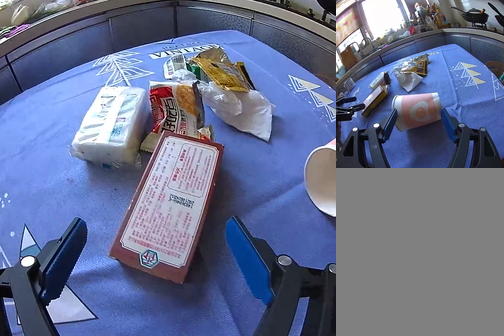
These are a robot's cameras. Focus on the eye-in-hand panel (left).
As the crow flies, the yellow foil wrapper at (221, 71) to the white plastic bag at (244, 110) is 6.3 centimetres.
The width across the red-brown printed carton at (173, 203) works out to 5.6 centimetres.
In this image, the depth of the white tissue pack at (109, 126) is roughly 18.8 centimetres.
